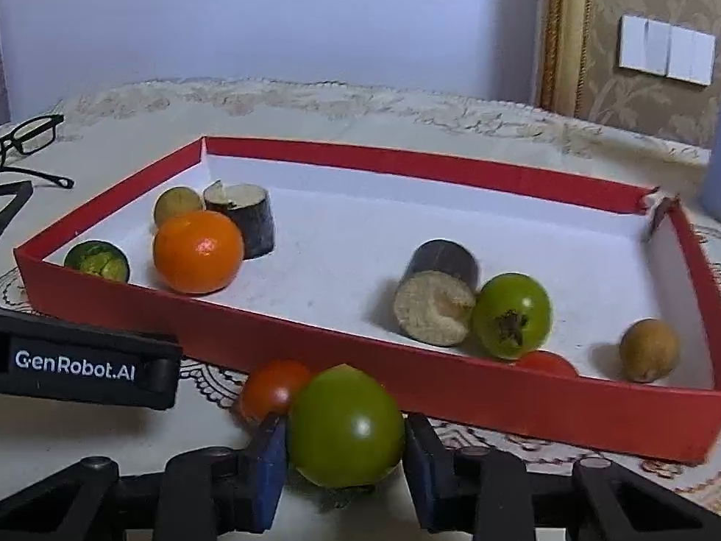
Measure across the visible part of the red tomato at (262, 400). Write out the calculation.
Actual size ~ 2.6 cm
Edge pixels: (246, 422), (292, 360)
Size in the image = sqrt((292 - 246)**2 + (422 - 360)**2) = 77 px
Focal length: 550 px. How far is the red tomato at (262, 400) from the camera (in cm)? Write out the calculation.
Depth = focal length * actual size / size in the image = 550 * 2.6 / 77 = 18.6 cm
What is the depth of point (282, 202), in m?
0.341
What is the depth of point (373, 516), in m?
0.153
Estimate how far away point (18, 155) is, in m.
0.479
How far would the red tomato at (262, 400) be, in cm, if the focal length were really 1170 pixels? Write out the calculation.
Depth = focal length * actual size / size in the image = 1170 * 2.6 / 77 = 39.5 cm
